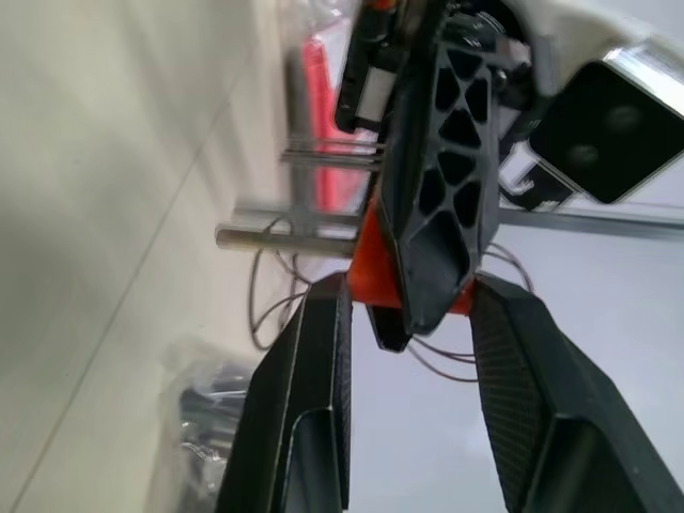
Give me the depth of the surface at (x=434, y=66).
9.7 cm.
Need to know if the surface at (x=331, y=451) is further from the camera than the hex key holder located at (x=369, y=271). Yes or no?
No.
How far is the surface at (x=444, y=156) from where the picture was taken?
8.8 cm.
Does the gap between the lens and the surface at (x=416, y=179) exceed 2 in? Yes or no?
Yes.
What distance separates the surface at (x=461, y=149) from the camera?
8.8 cm.
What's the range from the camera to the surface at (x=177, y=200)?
27.7 cm.
